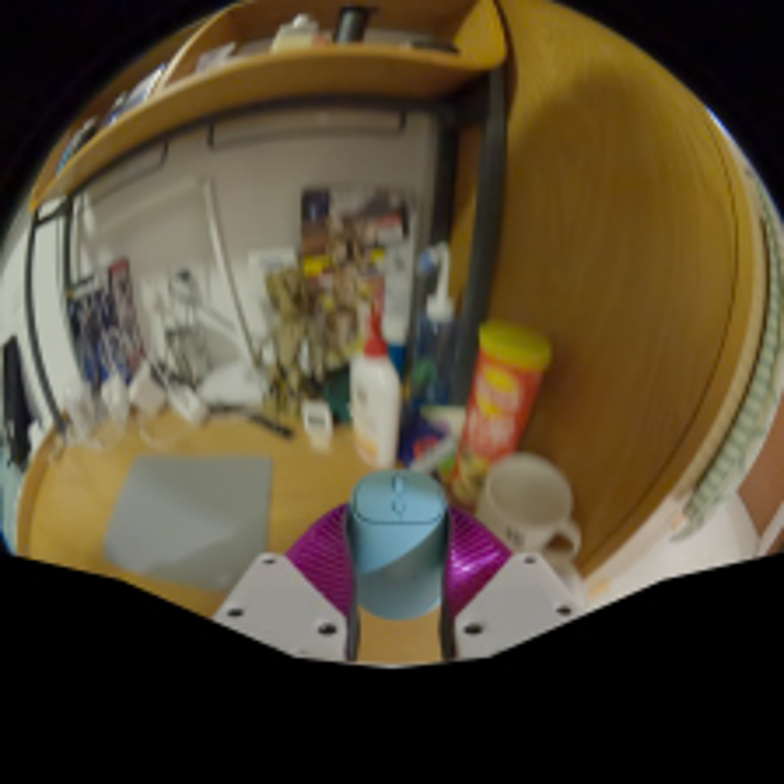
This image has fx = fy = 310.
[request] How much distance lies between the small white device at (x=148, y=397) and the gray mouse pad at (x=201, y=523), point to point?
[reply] Approx. 0.303m.
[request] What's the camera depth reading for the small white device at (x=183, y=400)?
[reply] Approx. 0.443m.
